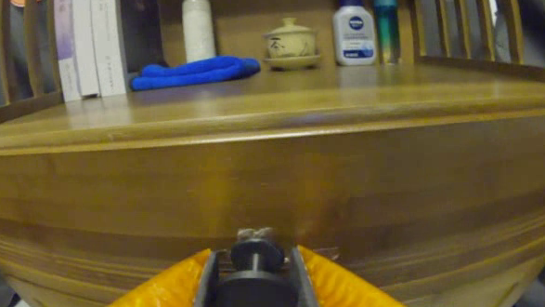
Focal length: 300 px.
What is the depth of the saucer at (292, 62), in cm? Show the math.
Actual size ≈ 7.0 cm
Edge pixels: (268, 65), (319, 61)
Apparent size = √((319 − 268)² + (65 − 61)²) = 51 px
Depth = focal length × actual size / apparent size = 300 × 7.0 / 51 = 41.2 cm
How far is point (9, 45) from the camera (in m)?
0.24
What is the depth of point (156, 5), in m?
0.43
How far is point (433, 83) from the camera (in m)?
0.19
